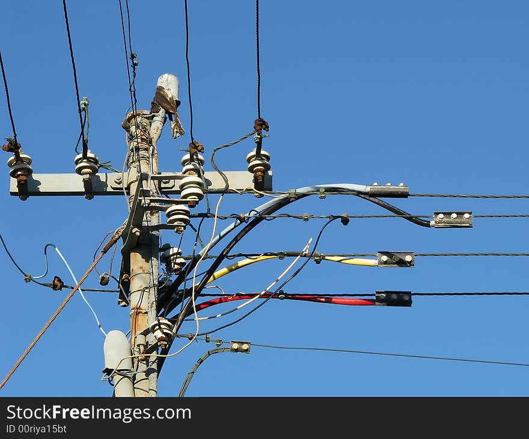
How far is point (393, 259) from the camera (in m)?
11.914
